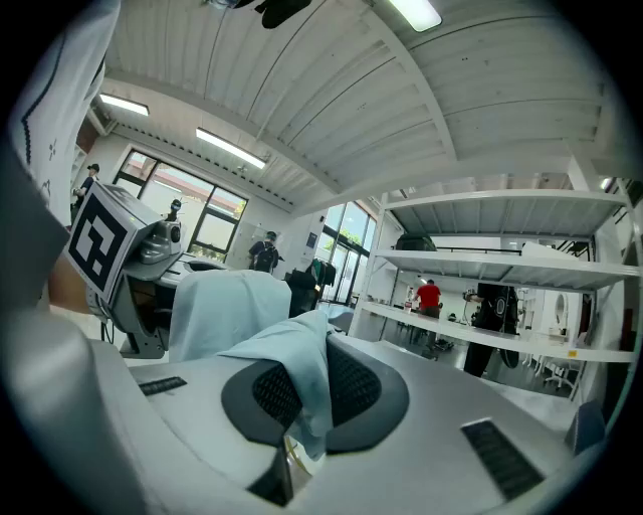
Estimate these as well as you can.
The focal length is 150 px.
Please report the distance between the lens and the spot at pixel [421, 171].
1.526 meters

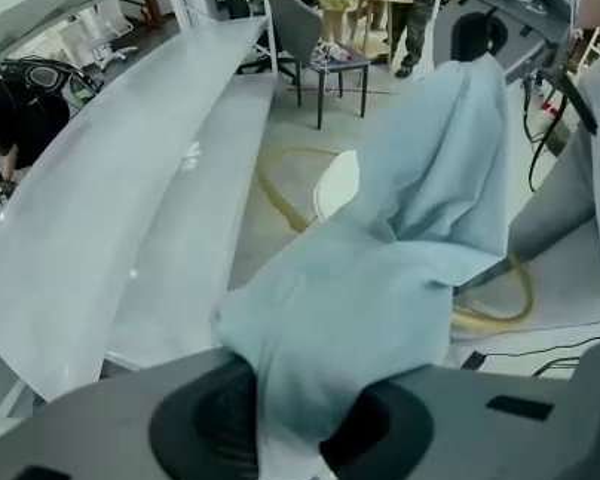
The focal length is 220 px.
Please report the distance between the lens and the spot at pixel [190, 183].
0.938 meters

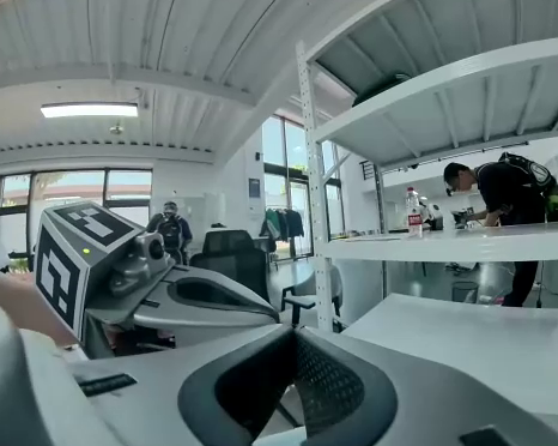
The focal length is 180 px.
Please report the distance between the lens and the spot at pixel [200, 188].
3.523 meters

